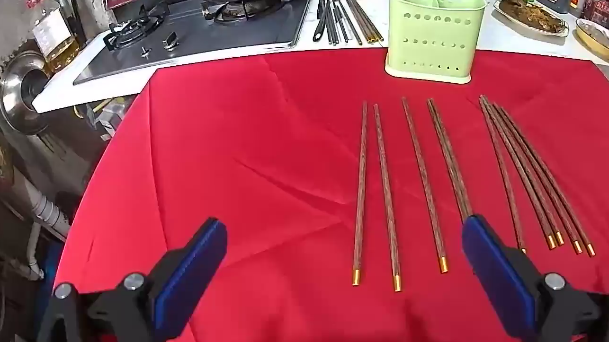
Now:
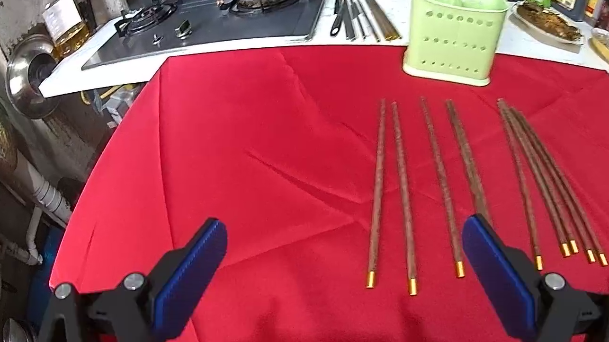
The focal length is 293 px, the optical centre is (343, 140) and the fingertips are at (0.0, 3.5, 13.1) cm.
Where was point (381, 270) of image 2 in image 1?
[365, 268]
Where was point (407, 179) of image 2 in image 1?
[389, 179]
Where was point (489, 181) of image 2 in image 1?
[471, 177]
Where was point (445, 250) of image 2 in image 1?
[429, 247]
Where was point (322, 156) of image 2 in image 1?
[306, 160]
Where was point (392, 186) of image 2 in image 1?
[375, 186]
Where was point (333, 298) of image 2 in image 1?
[323, 296]
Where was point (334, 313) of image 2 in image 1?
[326, 311]
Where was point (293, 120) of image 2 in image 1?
[279, 126]
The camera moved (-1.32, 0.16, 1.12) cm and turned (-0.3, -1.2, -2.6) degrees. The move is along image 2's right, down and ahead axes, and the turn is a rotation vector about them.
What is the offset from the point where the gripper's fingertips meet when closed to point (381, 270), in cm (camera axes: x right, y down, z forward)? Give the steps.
Same point in image 1: (365, 268)
Lens distortion: too large to triangulate
Estimated depth ≈ 24.6 cm
Right of the camera ≈ 3.4 cm
Down from the camera ≈ 11.9 cm
Offset = (right, down, depth) − fingertips = (3.4, 11.9, 24.6) − (0.0, 3.5, 13.1) = (3.4, 8.4, 11.5) cm
If I closed now, would that point be between the fingertips? no
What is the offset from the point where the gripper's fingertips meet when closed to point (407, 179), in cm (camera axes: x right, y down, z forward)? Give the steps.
Same point in image 1: (389, 179)
Lens distortion: too large to triangulate
Estimated depth ≈ 31.3 cm
Right of the camera ≈ 7.0 cm
Down from the camera ≈ 4.2 cm
Offset = (right, down, depth) − fingertips = (7.0, 4.2, 31.3) − (0.0, 3.5, 13.1) = (7.0, 0.7, 18.2) cm
If I closed now, would that point be between the fingertips? no
